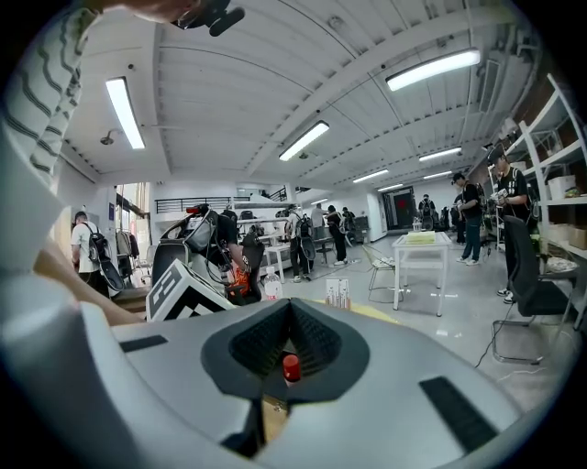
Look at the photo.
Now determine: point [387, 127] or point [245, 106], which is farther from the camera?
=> Point [387, 127] is more distant.
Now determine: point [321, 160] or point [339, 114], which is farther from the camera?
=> Point [321, 160] is more distant.
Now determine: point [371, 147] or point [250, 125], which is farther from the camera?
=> Point [371, 147] is more distant.
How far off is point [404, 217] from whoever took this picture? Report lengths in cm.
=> 433 cm, roughly.
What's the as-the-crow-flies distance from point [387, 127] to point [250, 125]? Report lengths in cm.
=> They're about 266 cm apart.
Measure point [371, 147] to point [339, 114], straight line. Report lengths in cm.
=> Roughly 158 cm.
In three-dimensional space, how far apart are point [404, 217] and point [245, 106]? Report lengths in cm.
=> About 571 cm, straight-line.
